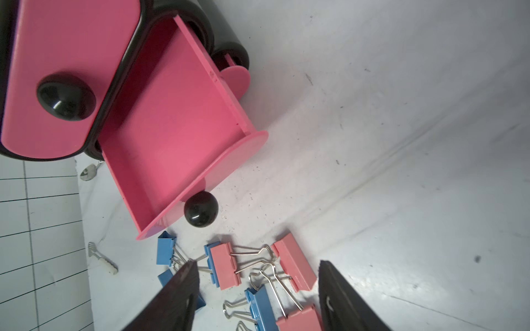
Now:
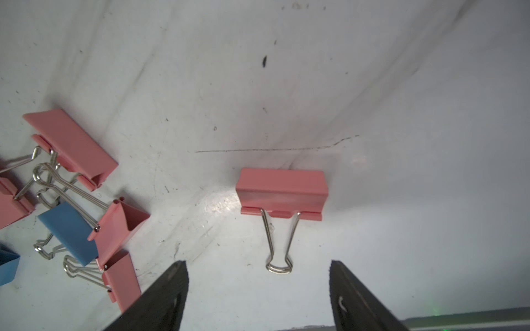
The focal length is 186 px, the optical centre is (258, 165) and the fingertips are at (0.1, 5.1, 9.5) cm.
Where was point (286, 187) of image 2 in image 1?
out of view
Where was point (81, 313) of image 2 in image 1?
out of view
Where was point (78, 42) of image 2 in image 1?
[320, 204]
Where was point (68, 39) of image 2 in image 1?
[314, 201]
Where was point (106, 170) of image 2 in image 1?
[314, 283]
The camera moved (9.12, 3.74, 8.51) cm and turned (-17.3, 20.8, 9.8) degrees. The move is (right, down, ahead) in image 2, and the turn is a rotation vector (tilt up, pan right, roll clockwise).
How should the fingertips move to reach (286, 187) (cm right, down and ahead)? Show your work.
Match in image 1: out of view, so can't triangulate
Depth by eye ≈ 9.8 cm
Right of the camera = (x - centre x) × depth / focal length = (286 - 258) × 9.8 / 186 = 1.5 cm
Down from the camera = (y - centre y) × depth / focal length = (187 - 165) × 9.8 / 186 = 1.2 cm
From the fingertips = (right, down, depth) - fingertips = (1.5, 1.2, 9.8) - (0.1, 5.1, 9.5) = (1.4, -3.9, 0.3) cm
Is that point where the fingertips would close? no
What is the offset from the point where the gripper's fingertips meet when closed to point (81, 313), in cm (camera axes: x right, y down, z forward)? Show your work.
Match in image 1: out of view, so can't triangulate
Depth by eye ≈ 20.3 cm
Right of the camera ≈ -19.4 cm
Down from the camera ≈ 15.1 cm
From the fingertips = (right, down, depth) - fingertips = (-19.4, 15.1, 20.3) - (0.1, 5.1, 9.5) = (-19.5, 10.0, 10.8) cm
Is that point where the fingertips would close? no
